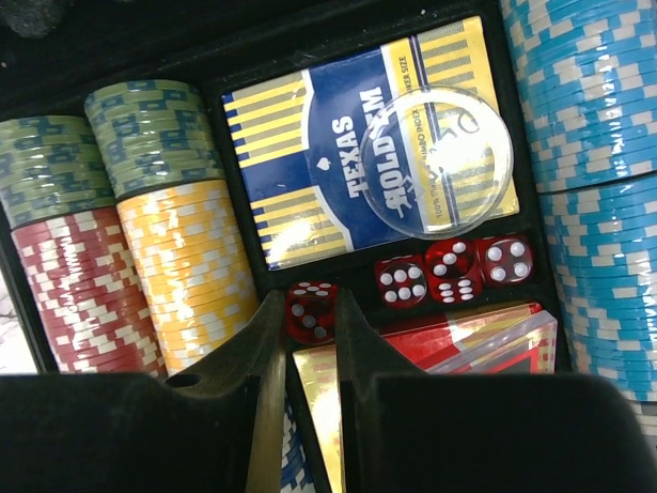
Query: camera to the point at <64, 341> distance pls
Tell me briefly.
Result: Estimated at 14.8 cm.
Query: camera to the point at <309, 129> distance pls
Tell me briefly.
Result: Estimated at 14.6 cm.
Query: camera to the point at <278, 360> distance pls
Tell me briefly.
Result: Estimated at 9.6 cm.
